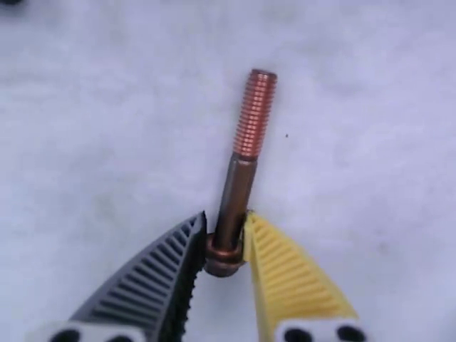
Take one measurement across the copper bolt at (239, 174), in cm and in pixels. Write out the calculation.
Real span ≈ 7.6 cm
Endpoints: (220, 276), (260, 70)
Span in pixels = √((260 - 220)² + (276 - 70)²) = 210 px
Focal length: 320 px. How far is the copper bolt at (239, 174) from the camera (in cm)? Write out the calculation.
Depth = focal length × real span / span in pixels = 320 × 7.6 / 210 = 11.6 cm
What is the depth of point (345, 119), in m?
0.12
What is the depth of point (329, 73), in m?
0.11
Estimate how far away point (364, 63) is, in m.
0.11
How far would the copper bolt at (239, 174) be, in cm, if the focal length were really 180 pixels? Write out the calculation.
Depth = focal length × real span / span in pixels = 180 × 7.6 / 210 = 6.5 cm
